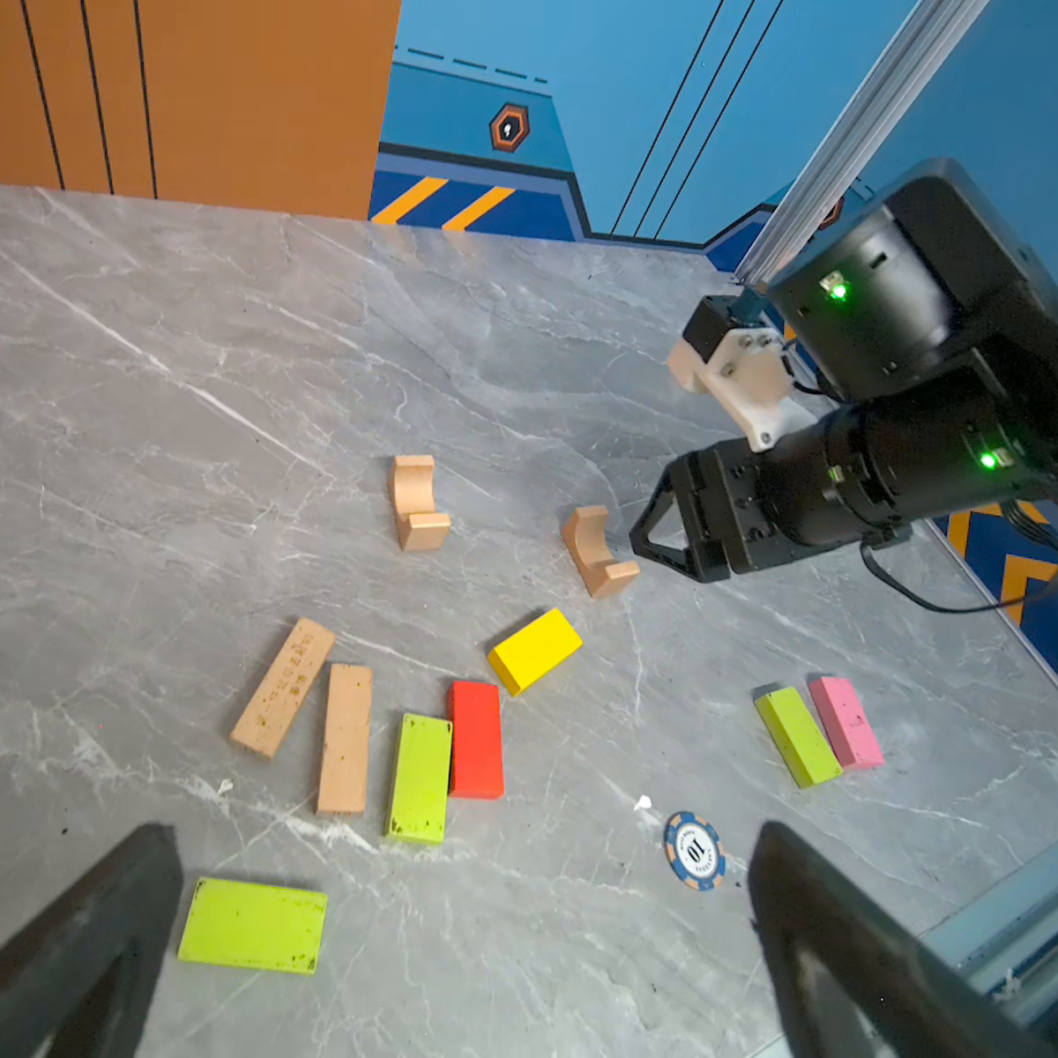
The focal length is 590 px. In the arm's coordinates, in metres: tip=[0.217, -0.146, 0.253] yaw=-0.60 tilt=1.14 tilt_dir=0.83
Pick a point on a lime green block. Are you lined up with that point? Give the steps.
Lime green block: pixel (253, 927)
Spot straight below the gripper: (307, 955)
Gap right in the image ≈ -0.026 m
Gap up in the image ≈ 0.009 m
Image right, in the arm's axes = (cos(yaw), sin(yaw)) = (cos(-0.60), sin(-0.60)) = (0.825, -0.565)
Image up, in the arm's axes = (-sin(yaw), cos(yaw)) = (0.565, 0.825)
Move = gap right * image right + gap up * image up = -0.026 * (0.825, -0.565) + 0.009 * (0.565, 0.825) = (-0.016, 0.022) m
Target = tip + move = (0.217, -0.146) + (-0.016, 0.022) = (0.201, -0.124) m
Distance to move = sqrt((-0.016)^2 + 0.022^2) = 0.027 m
Lined up (within 0.02 m)? 0.027 >= 0.02, so no
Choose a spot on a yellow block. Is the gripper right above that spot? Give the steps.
Yellow block: pixel (524, 659)
Spot straight below the gripper: (307, 955)
Gap right in the image ≈ 0.116 m
Gap up in the image ≈ 0.150 m
Image right, in the arm's axes = (cos(yaw), sin(yaw)) = (cos(-0.60), sin(-0.60)) = (0.825, -0.565)
Image up, in the arm's axes = (-sin(yaw), cos(yaw)) = (0.565, 0.825)
Move = gap right * image right + gap up * image up = 0.116 * (0.825, -0.565) + 0.150 * (0.565, 0.825) = (0.180, 0.058) m
Target = tip + move = (0.217, -0.146) + (0.180, 0.058) = (0.397, -0.088) m
Distance to move = sqrt(0.180^2 + 0.058^2) = 0.189 m
Lined up (within 0.02 m)? 0.189 >= 0.02, so no
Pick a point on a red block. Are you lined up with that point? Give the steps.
Red block: pixel (477, 721)
Spot straight below the gripper: (307, 955)
Gap right in the image ≈ 0.083 m
Gap up in the image ≈ 0.108 m
Image right, in the arm's axes = (cos(yaw), sin(yaw)) = (cos(-0.60), sin(-0.60)) = (0.825, -0.565)
Image up, in the arm's axes = (-sin(yaw), cos(yaw)) = (0.565, 0.825)
Move = gap right * image right + gap up * image up = 0.083 * (0.825, -0.565) + 0.108 * (0.565, 0.825) = (0.129, 0.042) m
Target = tip + move = (0.217, -0.146) + (0.129, 0.042) = (0.346, -0.104) m
Distance to move = sqrt(0.129^2 + 0.042^2) = 0.136 m
Lined up (within 0.02 m)? 0.136 >= 0.02, so no
